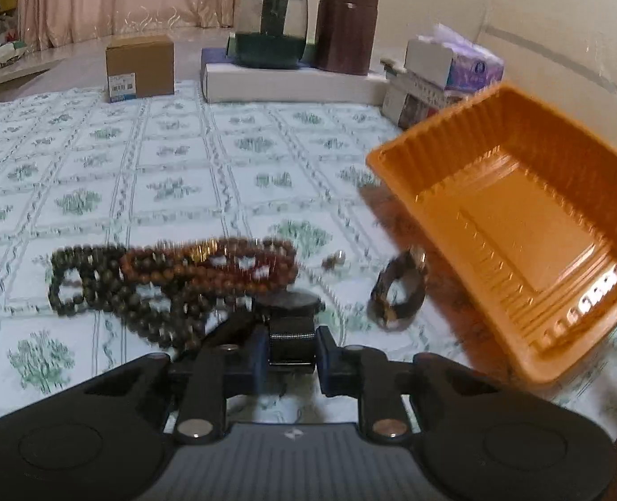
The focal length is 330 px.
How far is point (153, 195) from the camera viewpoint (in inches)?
11.32

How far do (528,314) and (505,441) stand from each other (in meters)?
0.220

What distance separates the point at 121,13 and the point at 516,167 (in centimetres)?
213.3

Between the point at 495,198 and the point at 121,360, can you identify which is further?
the point at 495,198

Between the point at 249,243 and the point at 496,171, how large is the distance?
279 mm

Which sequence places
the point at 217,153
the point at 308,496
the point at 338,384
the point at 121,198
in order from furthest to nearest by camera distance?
the point at 217,153
the point at 121,198
the point at 338,384
the point at 308,496

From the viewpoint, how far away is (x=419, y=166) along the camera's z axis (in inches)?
12.97

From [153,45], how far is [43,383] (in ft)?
1.777

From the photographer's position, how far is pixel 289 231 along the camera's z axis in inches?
11.05

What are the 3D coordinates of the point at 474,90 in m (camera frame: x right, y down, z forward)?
(0.255, -0.243, 0.420)

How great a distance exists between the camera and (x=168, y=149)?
0.359m

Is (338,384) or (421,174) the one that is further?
(421,174)

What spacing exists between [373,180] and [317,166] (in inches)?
2.61

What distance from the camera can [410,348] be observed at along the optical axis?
0.684ft

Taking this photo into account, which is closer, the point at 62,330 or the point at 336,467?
the point at 336,467

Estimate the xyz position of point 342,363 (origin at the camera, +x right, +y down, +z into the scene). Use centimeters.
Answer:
(1.1, 3.6, 10.2)

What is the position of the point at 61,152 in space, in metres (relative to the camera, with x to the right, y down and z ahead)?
(-0.315, -0.127, 0.328)

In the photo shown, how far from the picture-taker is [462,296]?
0.251 metres

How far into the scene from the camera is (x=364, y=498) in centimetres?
4.3

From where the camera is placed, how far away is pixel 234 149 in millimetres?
374

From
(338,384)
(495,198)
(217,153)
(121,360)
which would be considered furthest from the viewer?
(217,153)

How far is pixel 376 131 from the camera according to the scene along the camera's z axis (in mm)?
487

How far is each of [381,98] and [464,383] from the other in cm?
61.3
